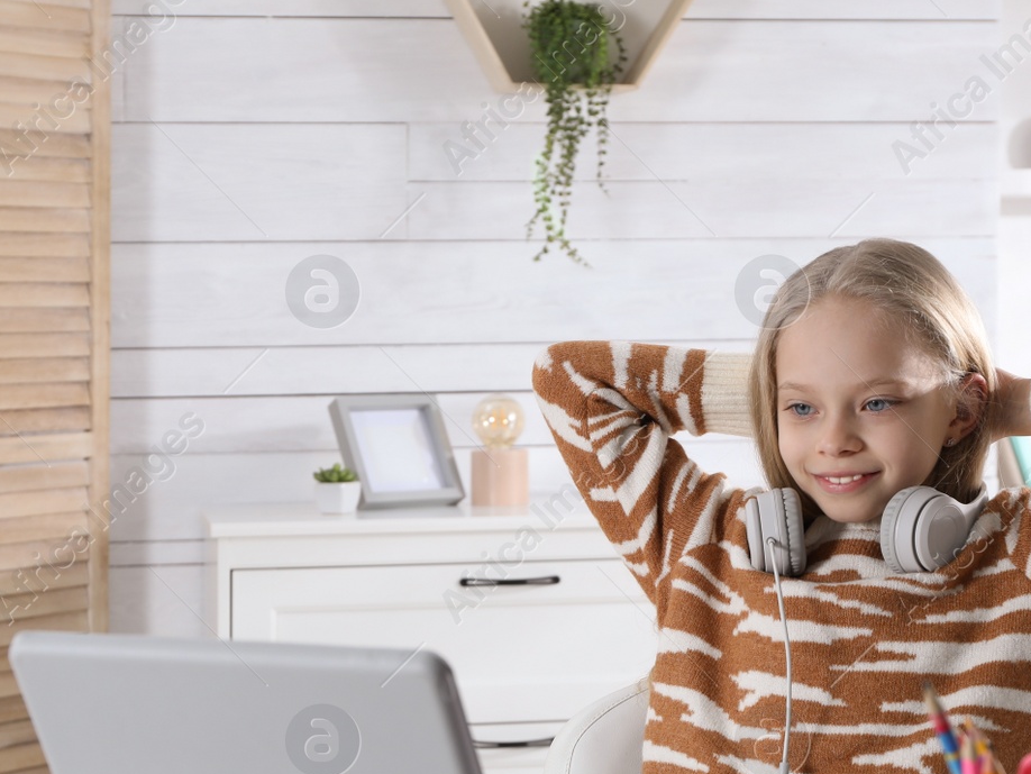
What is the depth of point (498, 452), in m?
2.96
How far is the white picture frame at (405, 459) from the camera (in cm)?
299.0
